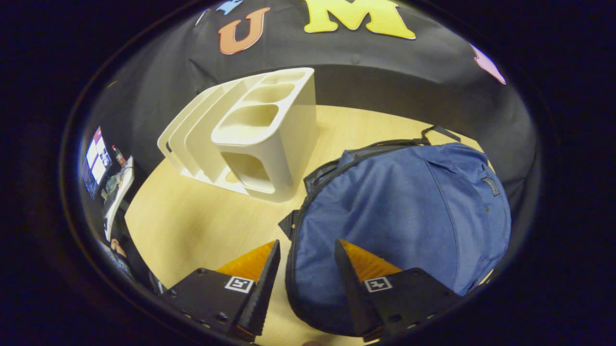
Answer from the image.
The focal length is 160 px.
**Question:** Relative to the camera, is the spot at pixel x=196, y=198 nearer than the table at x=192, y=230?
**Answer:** no

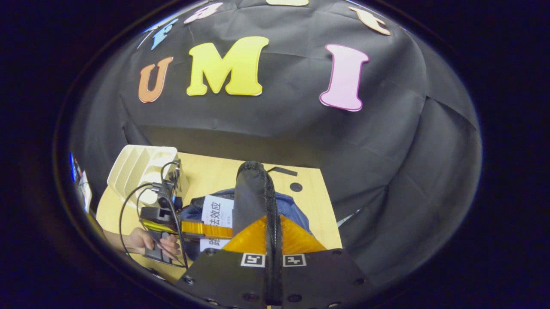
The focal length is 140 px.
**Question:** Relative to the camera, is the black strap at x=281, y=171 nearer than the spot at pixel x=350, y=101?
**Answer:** no

